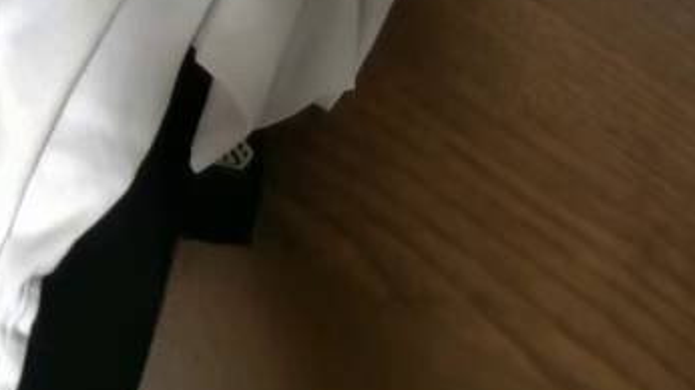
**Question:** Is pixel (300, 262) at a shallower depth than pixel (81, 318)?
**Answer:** No.

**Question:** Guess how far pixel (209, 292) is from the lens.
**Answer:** 24.5 centimeters.

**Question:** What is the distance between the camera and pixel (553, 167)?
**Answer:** 29.4 centimeters.

